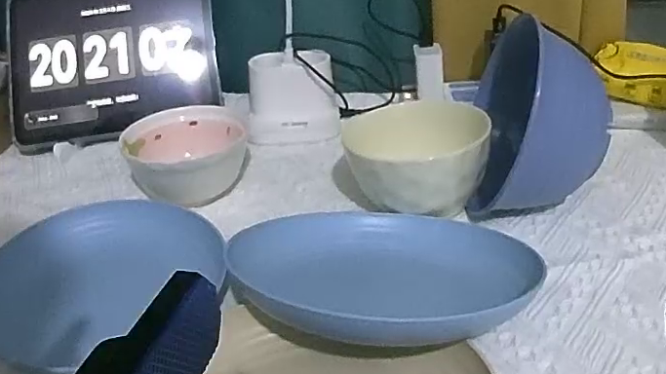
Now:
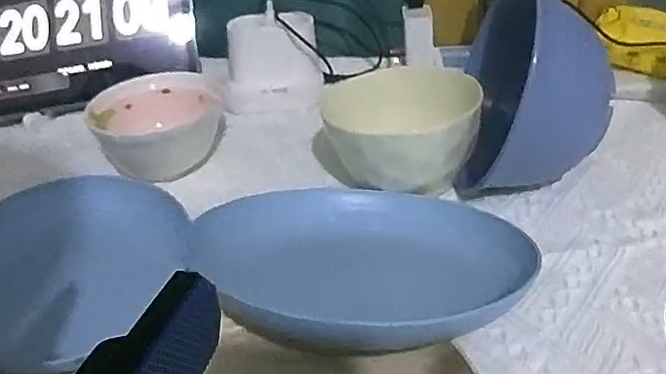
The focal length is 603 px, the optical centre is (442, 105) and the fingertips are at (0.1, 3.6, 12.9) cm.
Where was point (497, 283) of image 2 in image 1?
[506, 289]
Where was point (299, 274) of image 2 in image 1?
[323, 282]
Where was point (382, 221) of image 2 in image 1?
[398, 239]
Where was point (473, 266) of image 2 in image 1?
[483, 275]
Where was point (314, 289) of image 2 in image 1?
[339, 302]
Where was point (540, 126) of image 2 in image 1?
[544, 152]
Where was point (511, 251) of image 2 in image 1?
[519, 263]
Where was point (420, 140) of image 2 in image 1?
[433, 166]
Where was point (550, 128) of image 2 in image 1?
[553, 153]
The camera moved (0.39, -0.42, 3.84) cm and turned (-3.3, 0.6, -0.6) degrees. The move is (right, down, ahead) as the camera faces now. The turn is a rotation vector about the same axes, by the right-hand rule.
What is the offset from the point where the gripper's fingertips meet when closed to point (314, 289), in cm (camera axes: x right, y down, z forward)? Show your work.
In image 1: (339, 302)
Lens distortion: small
Without the rotation = (339, 302) rotated by (3.3, -0.6, 0.6) degrees = (332, 263)
Shift in y = 263 - 289 = -26 px
Pixels from centre = 263 - 105 = 158 px
Depth = (focal length · move down - pixels from centre · move ahead) / shift = (603 · (-0.42) - 158 · 3.84) / (-26) = (-253.26 - 606.72) / (-26) = -859.98 / (-26) = 33.1 cm
Right of the camera ≈ -7.4 cm
Down from the camera ≈ 10.7 cm
From the fingertips = (right, down, depth) - fingertips = (-7.4, 10.7, 33.1) - (0.1, 3.6, 12.9) = (-7.5, 7.1, 20.2) cm
If I closed now, would that point be between the fingertips? no
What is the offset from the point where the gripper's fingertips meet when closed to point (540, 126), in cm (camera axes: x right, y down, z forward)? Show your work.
In image 1: (544, 152)
Lens distortion: small
Without the rotation = (544, 152) rotated by (3.3, -0.6, 0.6) degrees = (537, 118)
Shift in y = 118 - 126 = -8 px, too small to triangulate
Depth by eye ≈ 36.9 cm
Right of the camera = (x - centre x) · depth / focal length = (540 - 442) · 36.9 / 603 = 6.0 cm
Down from the camera = (y - centre y) · depth / focal length = (126 - 105) · 36.9 / 603 = 1.3 cm
From the fingertips = (right, down, depth) - fingertips = (6.0, 1.3, 36.9) - (0.1, 3.6, 12.9) = (5.9, -2.3, 24.0) cm
If I closed now, would that point be between the fingertips? no
